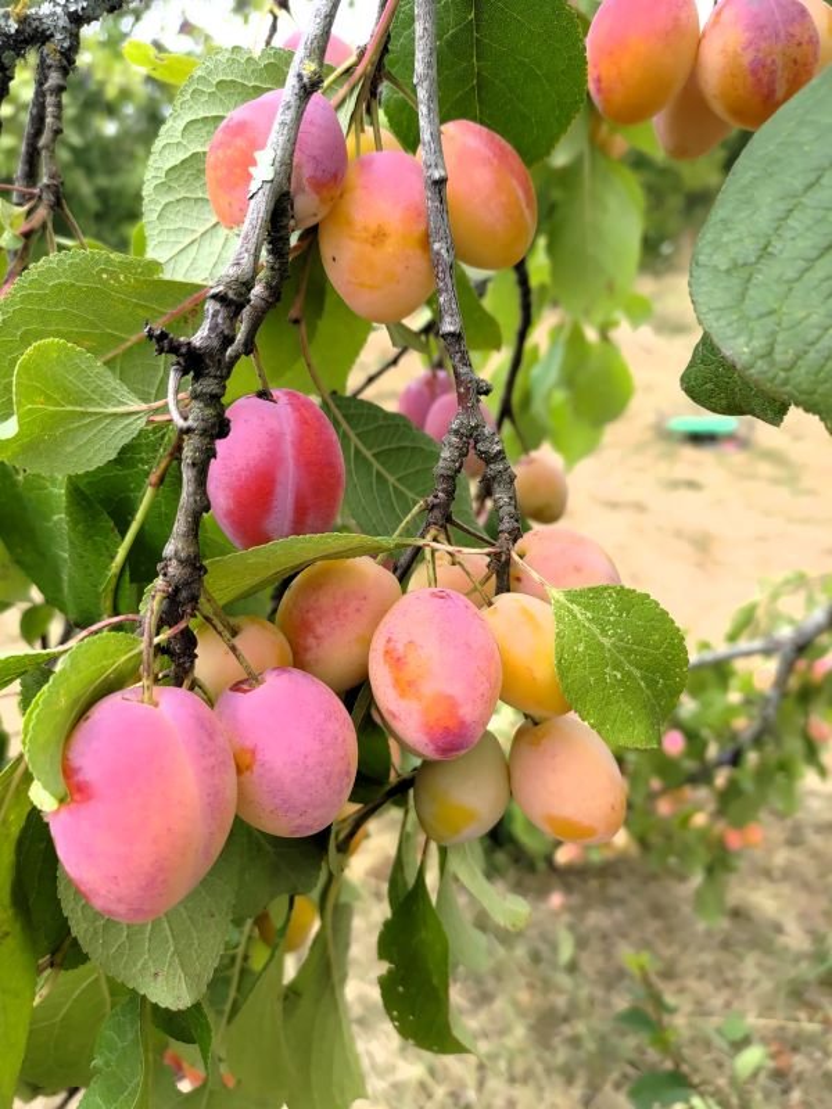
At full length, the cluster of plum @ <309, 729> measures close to 0.128 meters.
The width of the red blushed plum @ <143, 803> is 0.032 meters.
